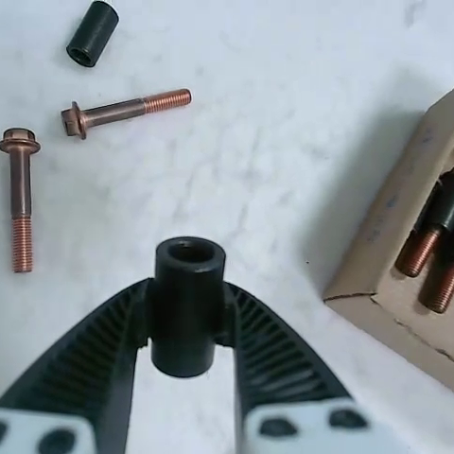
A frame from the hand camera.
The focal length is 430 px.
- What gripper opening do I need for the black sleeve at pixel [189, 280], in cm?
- Around 2.4 centimeters across.
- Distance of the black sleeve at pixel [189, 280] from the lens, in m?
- Somewhere near 0.114 meters.
